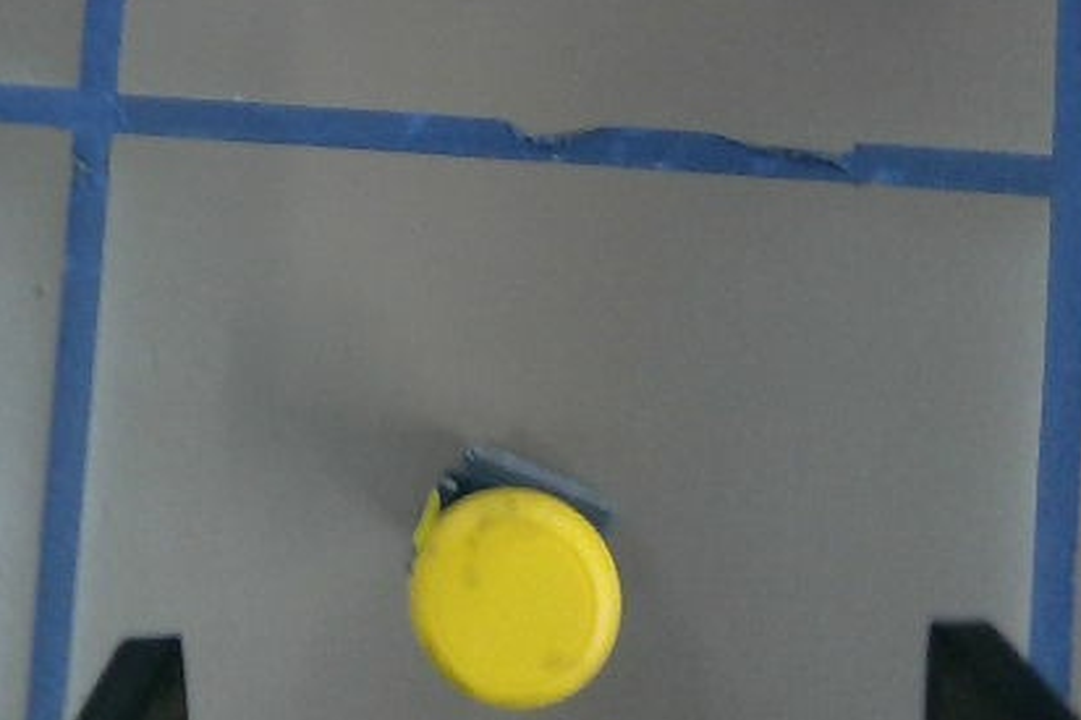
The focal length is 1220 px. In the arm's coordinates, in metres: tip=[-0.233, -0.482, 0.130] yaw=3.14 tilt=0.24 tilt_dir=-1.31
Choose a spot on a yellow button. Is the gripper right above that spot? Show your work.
Yellow button: at (514, 572)
Where the gripper would land: (547, 575)
Error right in the image ≈ -0.006 m
Error up in the image ≈ 0.001 m
Image right, in the arm's axes = (cos(yaw), sin(yaw)) = (cos(3.14), sin(3.14)) = (-1.000, 0.002)
Image up, in the arm's axes = (-sin(yaw), cos(yaw)) = (-0.002, -1.000)
Move = error right · image right + error up · image up = -0.006 · (-1.000, 0.002) + 0.001 · (-0.002, -1.000) = (0.006, -0.001) m
Goal = tip + move = (-0.233, -0.482) + (0.006, -0.001) = (-0.227, -0.483) m
Length of the move = √(0.006² + (-0.001)²) = 0.006 m
Lined up (within 0.02 m)? 0.006 < 0.02, so yes
